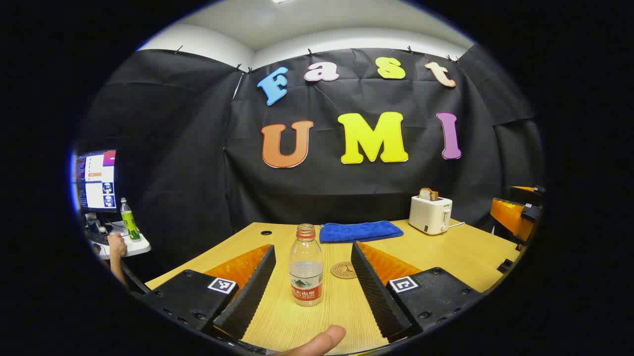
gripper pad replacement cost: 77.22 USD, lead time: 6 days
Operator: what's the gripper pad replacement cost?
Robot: 77.22 USD
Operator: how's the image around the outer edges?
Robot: black fisheye vignette
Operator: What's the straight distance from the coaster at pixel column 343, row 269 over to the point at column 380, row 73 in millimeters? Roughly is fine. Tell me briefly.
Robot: I'd say 1109 millimeters.
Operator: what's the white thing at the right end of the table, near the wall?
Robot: a toaster
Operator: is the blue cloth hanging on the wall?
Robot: No, it's lying on the table.
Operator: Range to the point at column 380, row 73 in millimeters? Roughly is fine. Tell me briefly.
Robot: Maybe 692 millimeters.
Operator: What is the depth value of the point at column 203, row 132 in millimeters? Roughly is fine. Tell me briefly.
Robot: The camera is 680 millimeters from the point at column 203, row 132.
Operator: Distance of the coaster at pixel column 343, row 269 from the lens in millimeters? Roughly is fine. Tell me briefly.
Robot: The depth is 354 millimeters.
